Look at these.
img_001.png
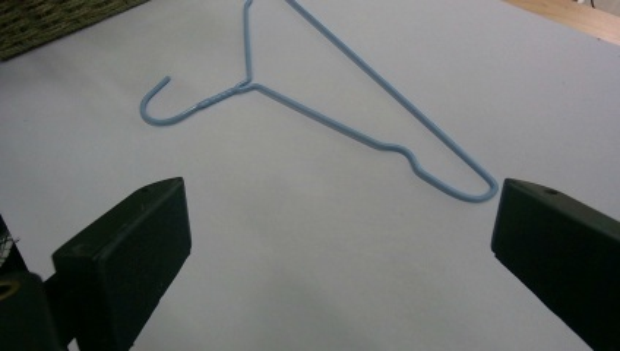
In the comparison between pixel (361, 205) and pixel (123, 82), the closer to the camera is pixel (361, 205).
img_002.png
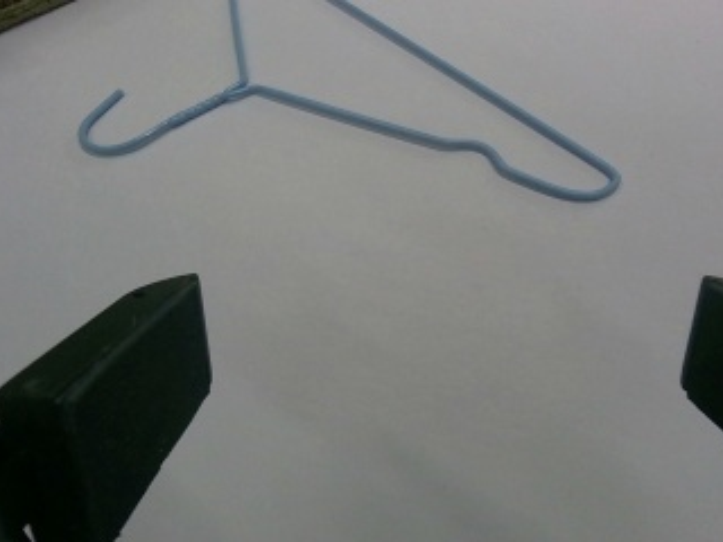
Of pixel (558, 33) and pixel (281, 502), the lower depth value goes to pixel (281, 502).
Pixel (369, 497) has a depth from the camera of 16.6 centimeters.
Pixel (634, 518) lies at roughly 15.2 centimeters from the camera.
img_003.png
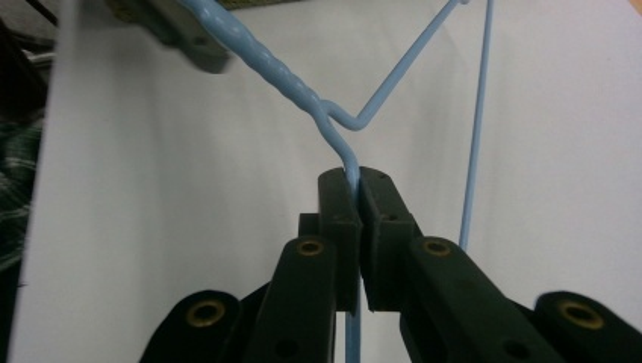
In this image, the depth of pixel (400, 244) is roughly 7.6 centimeters.
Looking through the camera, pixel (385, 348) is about 18.4 centimeters away.
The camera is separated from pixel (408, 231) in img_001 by 21.5 centimeters.
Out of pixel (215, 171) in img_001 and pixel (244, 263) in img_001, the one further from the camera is pixel (215, 171) in img_001.
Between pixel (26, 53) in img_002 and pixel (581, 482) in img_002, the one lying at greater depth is pixel (26, 53) in img_002.
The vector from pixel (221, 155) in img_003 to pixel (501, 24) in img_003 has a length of 25.6 centimeters.
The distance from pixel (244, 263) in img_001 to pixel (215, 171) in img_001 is 7.7 centimeters.
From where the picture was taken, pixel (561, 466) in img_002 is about 16.4 centimeters away.
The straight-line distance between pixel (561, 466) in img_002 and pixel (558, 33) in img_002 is 27.6 centimeters.
